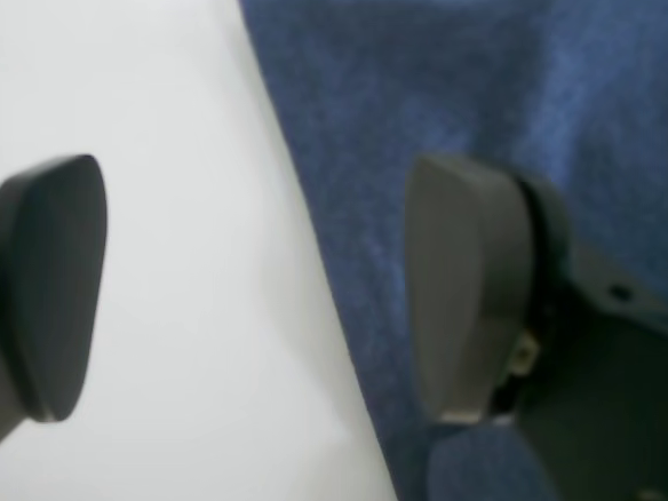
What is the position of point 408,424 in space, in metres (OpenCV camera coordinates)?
(0.027, 0.064, 0.234)

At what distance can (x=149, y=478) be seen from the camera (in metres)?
0.255

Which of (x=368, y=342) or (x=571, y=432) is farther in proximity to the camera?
(x=368, y=342)

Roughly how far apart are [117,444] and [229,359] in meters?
0.063

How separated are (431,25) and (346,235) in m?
0.082

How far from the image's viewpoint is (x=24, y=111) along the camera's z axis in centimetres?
24.8

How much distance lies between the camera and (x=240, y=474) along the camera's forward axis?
25.0 cm

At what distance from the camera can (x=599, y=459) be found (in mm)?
80

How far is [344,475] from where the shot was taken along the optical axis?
24.5 cm

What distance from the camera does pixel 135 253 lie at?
24.8 centimetres

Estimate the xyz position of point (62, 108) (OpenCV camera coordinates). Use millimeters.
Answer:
(-113, -59, 246)

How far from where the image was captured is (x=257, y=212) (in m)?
0.241

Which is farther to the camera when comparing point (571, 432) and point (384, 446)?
point (384, 446)

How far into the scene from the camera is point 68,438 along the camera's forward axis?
258 millimetres

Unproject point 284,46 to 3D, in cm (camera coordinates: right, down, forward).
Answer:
(-1.9, -7.7, 23.3)

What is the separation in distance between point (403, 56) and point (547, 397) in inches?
6.62

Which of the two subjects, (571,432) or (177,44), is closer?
(571,432)

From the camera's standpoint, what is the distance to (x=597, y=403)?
79mm

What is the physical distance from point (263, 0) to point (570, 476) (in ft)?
0.661

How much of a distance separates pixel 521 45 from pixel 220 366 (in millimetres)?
164

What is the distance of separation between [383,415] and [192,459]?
8.1cm
